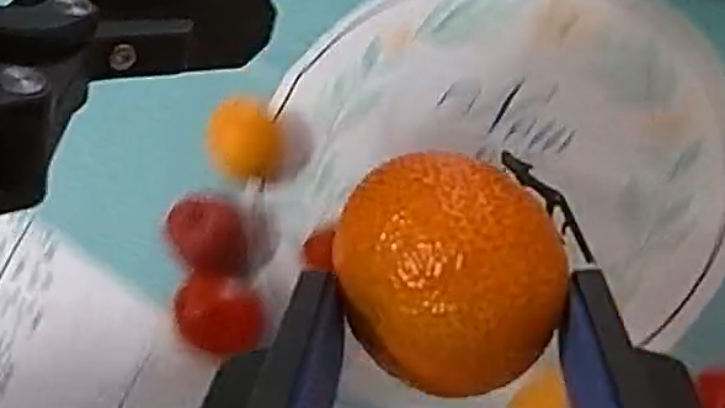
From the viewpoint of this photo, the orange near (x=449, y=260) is 108 millimeters away.
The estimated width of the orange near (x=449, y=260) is 34 millimeters.
